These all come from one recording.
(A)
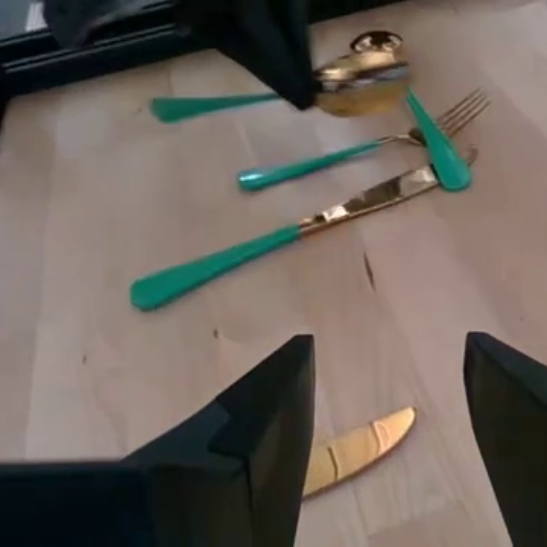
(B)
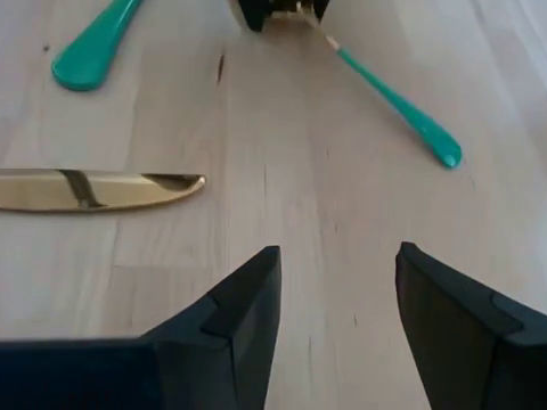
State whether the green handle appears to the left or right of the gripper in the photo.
left

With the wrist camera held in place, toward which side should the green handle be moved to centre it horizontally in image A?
right

